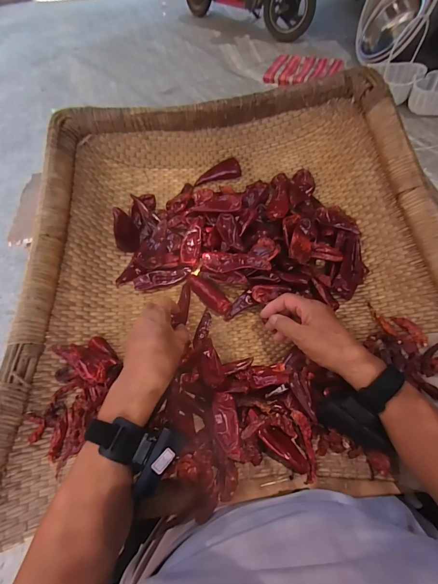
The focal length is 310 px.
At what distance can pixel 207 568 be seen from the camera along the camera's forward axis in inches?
9.04

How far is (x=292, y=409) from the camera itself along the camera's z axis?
0.39 m

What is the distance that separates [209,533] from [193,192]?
50.0 cm

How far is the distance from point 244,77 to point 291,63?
2.435 ft

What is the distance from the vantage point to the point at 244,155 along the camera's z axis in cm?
60.6

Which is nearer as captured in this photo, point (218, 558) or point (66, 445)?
point (218, 558)

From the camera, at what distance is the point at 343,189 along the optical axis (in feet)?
1.78

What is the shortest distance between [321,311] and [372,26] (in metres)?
2.42

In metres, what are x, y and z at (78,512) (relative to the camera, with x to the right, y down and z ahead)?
(-0.124, 0.194, 0.277)

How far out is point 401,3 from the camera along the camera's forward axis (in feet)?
5.81

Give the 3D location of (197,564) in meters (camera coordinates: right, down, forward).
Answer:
(-0.016, 0.203, 0.235)

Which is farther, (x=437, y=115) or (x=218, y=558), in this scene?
(x=437, y=115)

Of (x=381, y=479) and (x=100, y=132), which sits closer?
(x=381, y=479)

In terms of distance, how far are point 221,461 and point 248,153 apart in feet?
1.72

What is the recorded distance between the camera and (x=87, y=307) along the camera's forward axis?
0.49m

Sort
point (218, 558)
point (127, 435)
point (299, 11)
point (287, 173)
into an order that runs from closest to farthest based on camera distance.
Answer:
point (218, 558) < point (127, 435) < point (287, 173) < point (299, 11)

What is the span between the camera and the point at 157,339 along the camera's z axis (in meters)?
0.36

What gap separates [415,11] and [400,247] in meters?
2.08

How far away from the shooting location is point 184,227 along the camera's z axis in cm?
56.0

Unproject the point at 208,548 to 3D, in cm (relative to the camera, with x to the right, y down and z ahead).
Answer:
(-0.9, 20.3, 24.9)

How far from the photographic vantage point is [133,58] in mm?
2248

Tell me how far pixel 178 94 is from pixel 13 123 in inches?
40.14

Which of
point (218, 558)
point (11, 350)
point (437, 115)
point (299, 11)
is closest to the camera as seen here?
point (218, 558)
